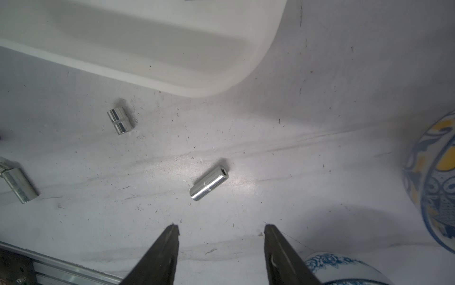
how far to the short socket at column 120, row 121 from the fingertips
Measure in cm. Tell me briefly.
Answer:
It measures 15.3 cm.
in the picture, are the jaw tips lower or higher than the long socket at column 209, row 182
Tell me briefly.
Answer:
The jaw tips are lower in the picture.
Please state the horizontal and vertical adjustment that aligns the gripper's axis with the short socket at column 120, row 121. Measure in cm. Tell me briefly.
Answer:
Move 11.1 cm left and 3.0 cm up.
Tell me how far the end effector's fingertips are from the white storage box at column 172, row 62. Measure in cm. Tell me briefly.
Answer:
approx 15.1 cm
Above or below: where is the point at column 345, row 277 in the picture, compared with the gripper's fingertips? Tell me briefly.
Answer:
The point at column 345, row 277 appears below the gripper's fingertips in the picture.
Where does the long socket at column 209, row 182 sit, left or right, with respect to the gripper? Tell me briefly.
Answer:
Should be left.
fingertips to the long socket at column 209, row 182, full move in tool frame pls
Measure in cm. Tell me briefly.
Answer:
It's 1.6 cm left, 3.2 cm down and 8.1 cm forward.
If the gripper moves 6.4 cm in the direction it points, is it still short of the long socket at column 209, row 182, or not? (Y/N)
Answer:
Y
